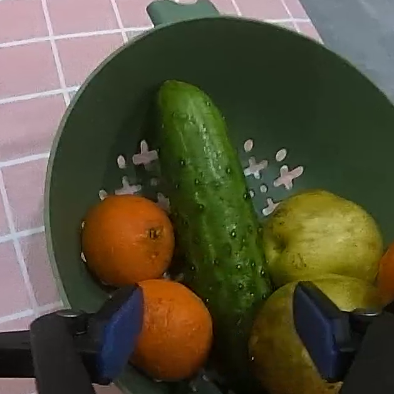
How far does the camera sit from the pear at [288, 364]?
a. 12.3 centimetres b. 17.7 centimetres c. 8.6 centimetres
b
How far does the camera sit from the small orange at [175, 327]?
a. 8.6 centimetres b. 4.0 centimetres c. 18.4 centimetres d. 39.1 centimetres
c
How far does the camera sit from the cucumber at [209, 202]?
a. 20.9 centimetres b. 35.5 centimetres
a
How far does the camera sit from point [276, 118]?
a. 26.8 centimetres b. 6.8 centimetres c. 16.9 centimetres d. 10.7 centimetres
a
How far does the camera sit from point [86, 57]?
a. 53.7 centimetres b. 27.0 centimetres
b
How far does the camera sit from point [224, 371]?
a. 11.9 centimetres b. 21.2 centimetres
b
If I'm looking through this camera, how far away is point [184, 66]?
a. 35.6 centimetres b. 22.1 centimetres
b
